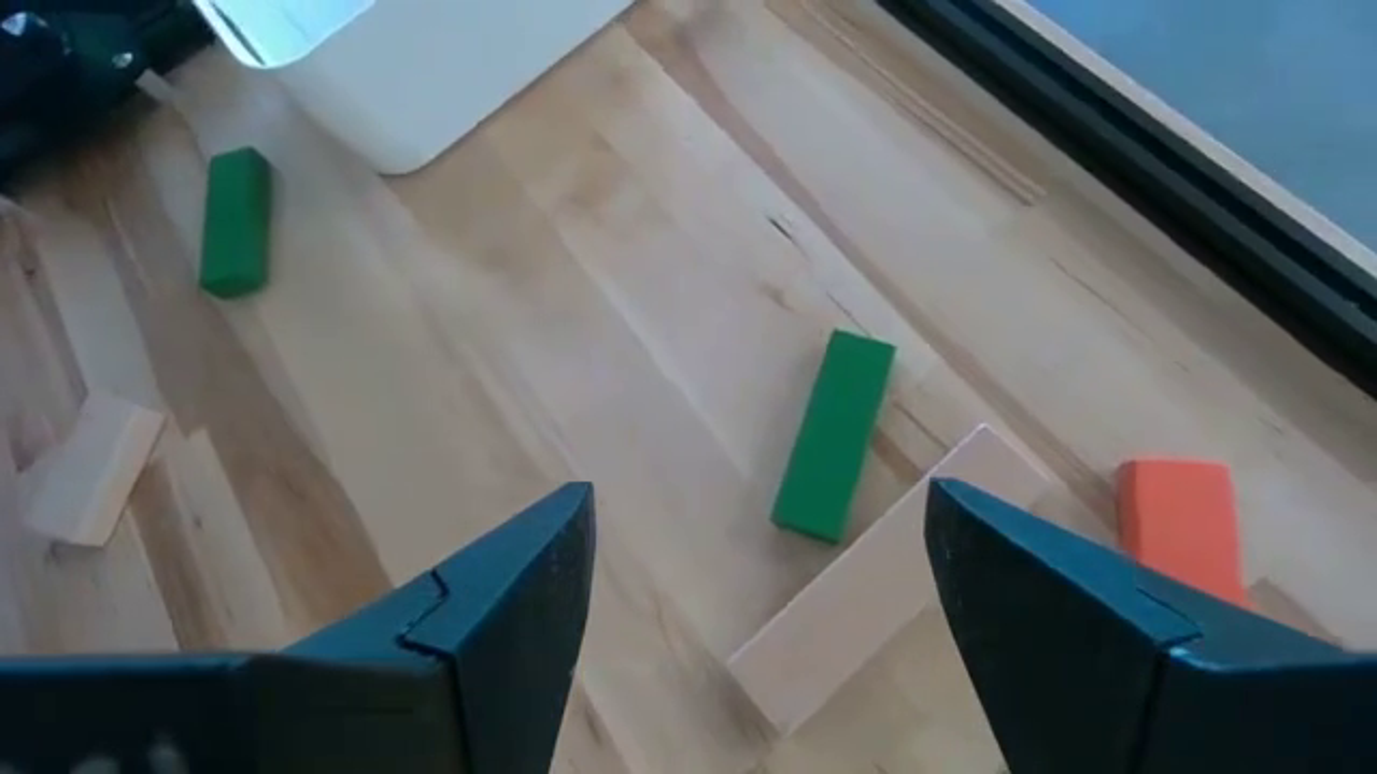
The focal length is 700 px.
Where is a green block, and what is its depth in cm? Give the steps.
Pixel: (829, 448)
Edge pixels: (804, 532), (865, 339)
Size in the image = √((865 − 804)² + (532 − 339)²) = 202 px
Real size ≈ 7.4 cm
Distance = focal length × real size / size in the image = 700 × 7.4 / 202 = 25.6 cm
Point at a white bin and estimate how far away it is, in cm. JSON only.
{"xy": [399, 67], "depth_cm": 28.8}
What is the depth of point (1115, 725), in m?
0.065
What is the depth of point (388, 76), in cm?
28.9
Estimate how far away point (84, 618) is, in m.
0.292
